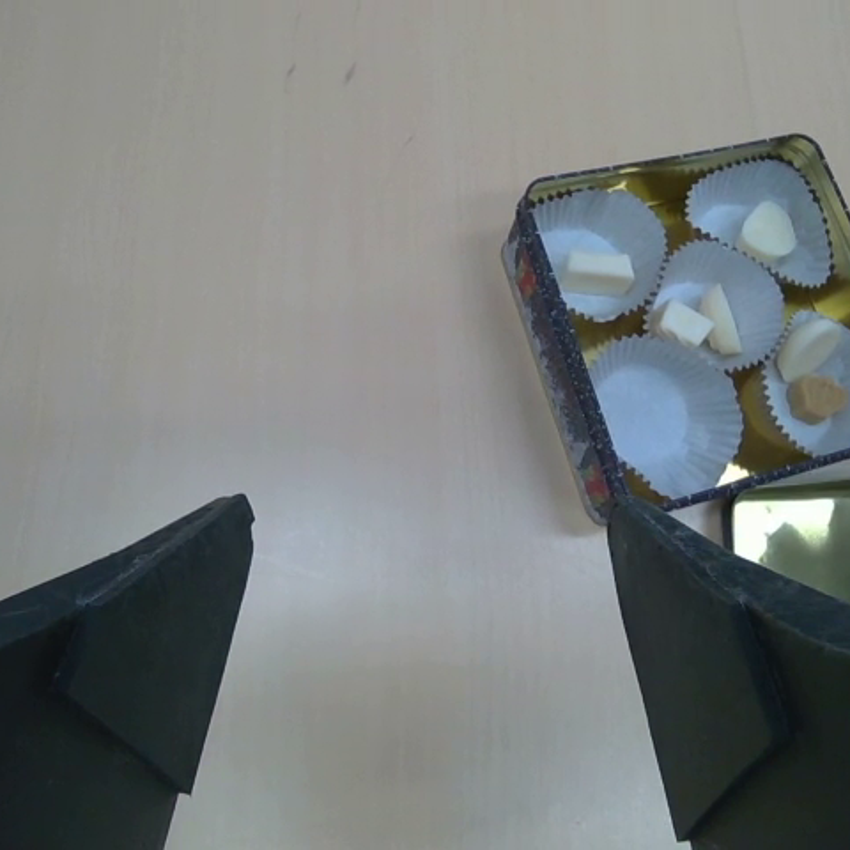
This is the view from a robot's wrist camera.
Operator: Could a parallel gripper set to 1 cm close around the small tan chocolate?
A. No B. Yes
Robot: A.
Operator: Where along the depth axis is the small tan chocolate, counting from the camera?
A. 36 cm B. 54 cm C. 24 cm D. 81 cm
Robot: A.
